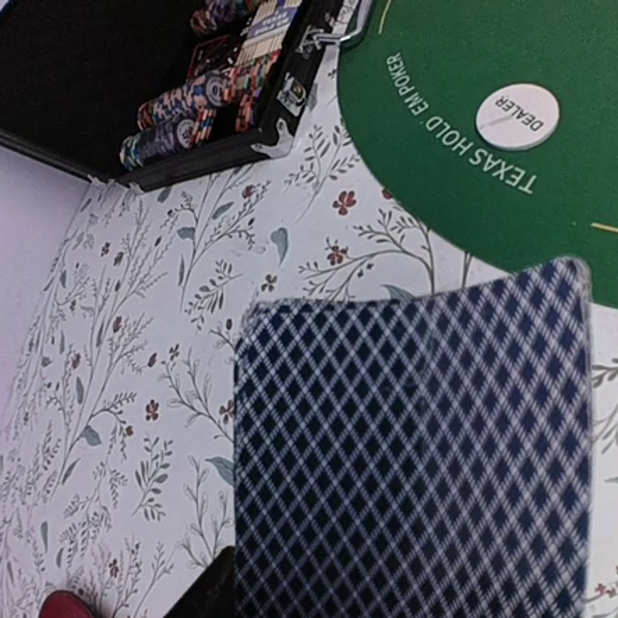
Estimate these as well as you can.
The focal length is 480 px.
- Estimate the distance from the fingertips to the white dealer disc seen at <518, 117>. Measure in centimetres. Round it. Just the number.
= 23
